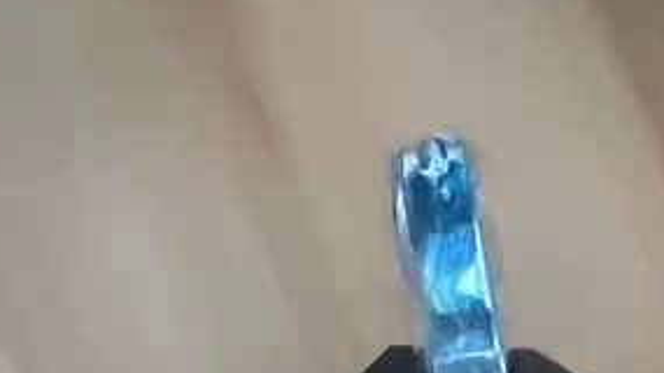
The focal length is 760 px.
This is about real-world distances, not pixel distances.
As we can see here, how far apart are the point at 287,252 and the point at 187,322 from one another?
0.034 metres

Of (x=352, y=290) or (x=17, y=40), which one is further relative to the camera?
(x=17, y=40)

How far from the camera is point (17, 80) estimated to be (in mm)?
236

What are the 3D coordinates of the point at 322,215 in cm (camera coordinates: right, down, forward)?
(-0.2, 0.9, 22.5)

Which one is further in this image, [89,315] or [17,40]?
[17,40]

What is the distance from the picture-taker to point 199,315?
216 millimetres

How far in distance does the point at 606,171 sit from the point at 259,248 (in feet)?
0.358

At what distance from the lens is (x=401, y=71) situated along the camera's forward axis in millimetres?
240

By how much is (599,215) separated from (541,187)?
20 mm

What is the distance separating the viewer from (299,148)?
23.2 cm

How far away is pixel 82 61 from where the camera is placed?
23.8 cm

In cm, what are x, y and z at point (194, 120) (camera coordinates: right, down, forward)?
(-4.0, -1.9, 23.3)

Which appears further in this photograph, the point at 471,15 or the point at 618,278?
the point at 471,15

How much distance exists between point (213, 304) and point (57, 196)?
0.179 feet

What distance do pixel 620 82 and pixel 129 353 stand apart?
17.1 centimetres

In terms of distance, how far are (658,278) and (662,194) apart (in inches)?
1.07

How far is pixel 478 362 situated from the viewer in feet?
0.327

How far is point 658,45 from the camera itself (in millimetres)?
245

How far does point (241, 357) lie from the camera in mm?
213

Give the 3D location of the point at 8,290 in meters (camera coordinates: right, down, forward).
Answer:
(-0.089, 0.029, 0.217)

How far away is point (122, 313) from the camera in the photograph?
0.708ft
